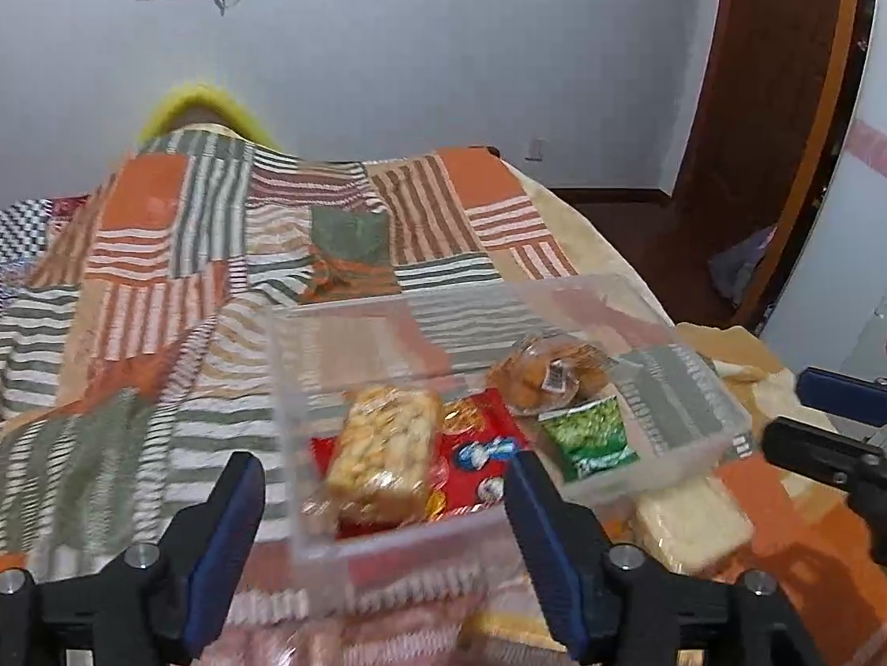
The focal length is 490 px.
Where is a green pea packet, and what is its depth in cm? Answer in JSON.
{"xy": [588, 435], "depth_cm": 27.4}
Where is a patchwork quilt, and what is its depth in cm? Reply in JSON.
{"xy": [134, 317], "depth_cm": 51.1}
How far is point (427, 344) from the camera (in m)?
0.331
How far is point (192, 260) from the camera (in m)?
0.557
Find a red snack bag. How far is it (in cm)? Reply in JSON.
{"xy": [477, 451], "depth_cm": 25.5}
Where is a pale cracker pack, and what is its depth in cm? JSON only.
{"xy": [387, 451], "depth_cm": 22.5}
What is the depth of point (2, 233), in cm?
72.5
